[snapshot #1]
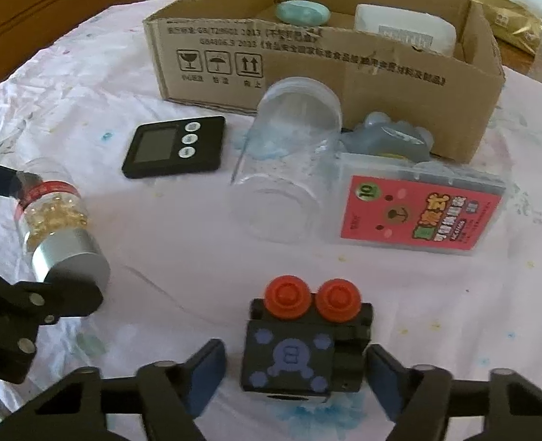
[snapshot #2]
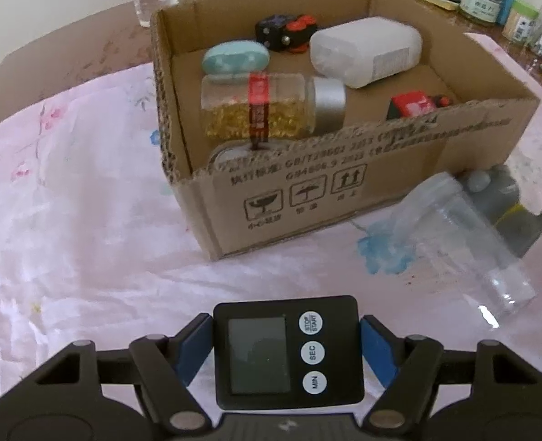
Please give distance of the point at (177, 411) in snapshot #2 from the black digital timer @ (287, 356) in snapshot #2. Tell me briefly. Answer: They're about 0.082 m apart.
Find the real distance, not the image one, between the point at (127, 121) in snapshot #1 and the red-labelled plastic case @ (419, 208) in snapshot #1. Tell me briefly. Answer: ~0.232 m
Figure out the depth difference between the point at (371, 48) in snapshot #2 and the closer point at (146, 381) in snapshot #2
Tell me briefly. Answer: Something like 0.161 m.
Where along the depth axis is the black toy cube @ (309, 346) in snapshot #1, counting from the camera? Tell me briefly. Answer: Somewhere near 0.128 m.
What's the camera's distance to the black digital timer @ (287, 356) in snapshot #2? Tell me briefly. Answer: Somewhere near 0.136 m.
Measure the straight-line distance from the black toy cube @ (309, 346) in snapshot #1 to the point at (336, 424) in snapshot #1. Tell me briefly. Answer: Estimated: 0.042 m.
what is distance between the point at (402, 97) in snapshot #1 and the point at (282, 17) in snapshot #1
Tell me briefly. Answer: About 0.212 m apart.
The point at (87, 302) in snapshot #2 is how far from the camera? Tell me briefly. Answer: Estimated at 0.185 m.
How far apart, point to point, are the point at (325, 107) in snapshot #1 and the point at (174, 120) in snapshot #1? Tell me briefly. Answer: Around 0.127 m, point to point.
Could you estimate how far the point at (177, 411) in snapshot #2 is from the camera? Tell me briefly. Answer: It's 0.061 m away.
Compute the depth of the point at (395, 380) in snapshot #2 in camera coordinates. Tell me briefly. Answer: The depth is 0.072 m.
